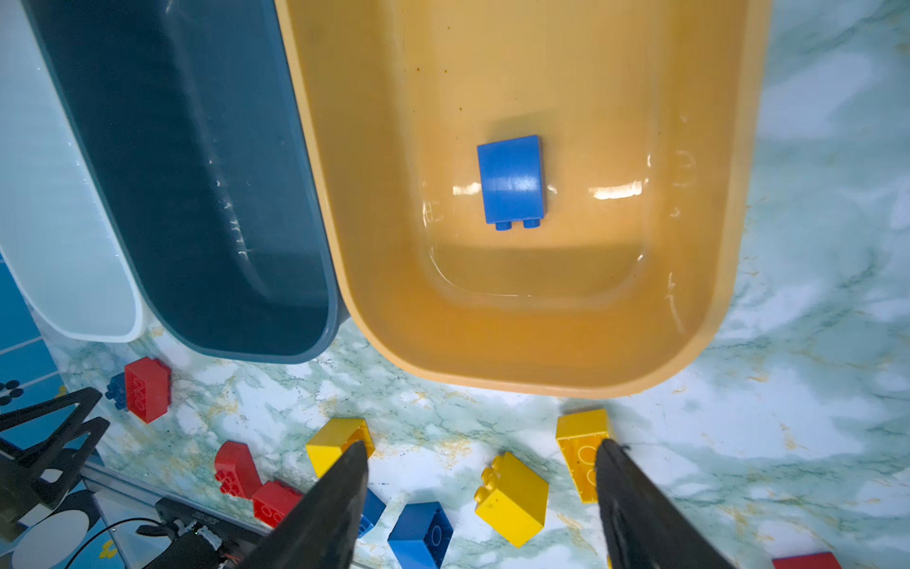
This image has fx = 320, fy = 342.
Q: Is the blue brick at (512,179) leftwards compared to the claw? Return a boolean.
A: false
Q: Camera-to-blue brick at (512,179) range? Report lengths in cm.
A: 16.2 centimetres
